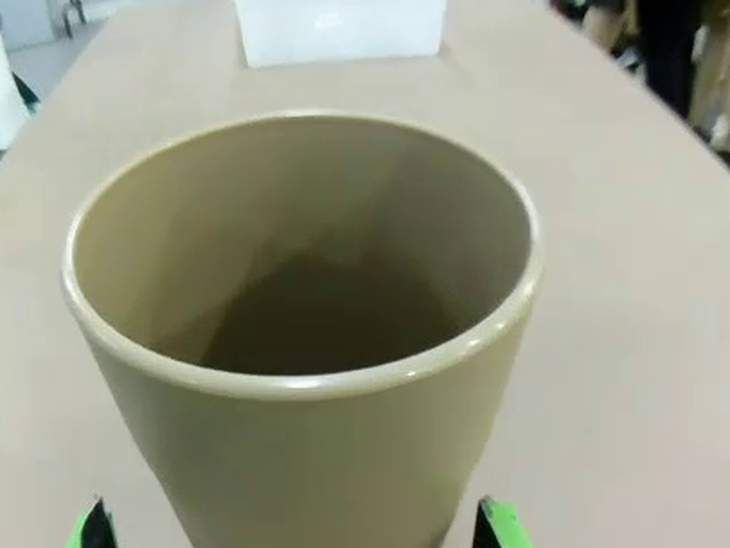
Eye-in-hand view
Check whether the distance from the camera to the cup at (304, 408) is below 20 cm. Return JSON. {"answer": true}
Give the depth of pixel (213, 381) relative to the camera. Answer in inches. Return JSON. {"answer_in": 3.2}
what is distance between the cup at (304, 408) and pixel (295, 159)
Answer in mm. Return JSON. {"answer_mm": 84}
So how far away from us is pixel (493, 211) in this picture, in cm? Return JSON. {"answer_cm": 12.7}
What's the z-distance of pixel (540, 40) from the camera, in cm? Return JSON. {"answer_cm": 69.0}
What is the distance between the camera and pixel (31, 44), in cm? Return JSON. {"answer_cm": 335.4}
